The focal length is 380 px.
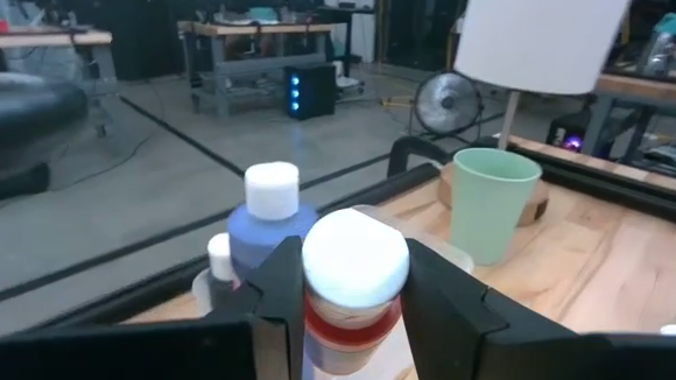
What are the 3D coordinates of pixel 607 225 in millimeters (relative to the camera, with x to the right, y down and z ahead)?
(350, 46, 490)

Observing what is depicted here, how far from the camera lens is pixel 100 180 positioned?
2.50 m

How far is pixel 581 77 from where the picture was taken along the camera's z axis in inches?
15.79

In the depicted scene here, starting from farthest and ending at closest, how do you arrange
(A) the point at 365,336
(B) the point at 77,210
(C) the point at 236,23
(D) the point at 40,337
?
(C) the point at 236,23, (B) the point at 77,210, (A) the point at 365,336, (D) the point at 40,337

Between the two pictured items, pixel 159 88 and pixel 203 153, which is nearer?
pixel 203 153

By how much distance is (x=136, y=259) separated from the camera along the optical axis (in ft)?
5.82

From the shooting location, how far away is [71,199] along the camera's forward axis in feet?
7.36

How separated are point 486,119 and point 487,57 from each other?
3.69m

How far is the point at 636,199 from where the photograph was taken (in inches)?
20.93

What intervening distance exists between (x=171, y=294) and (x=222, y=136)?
3.23 m

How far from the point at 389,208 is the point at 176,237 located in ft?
5.68

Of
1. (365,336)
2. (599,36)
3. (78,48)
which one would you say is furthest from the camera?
(78,48)

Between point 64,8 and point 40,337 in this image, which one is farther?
point 64,8

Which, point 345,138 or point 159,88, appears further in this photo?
point 159,88

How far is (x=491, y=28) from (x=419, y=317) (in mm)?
418

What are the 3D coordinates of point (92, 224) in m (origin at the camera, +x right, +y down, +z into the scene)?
(-1.334, 0.187, 2.021)

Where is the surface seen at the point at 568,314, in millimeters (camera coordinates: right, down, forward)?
(210, 113, 344)

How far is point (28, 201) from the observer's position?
7.215ft

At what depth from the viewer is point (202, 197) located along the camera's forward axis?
2.36 meters

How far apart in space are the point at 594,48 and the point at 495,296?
16.98 inches

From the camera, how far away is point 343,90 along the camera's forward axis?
4357 millimetres

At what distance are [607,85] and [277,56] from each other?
3124 millimetres

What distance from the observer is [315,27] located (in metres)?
3.73
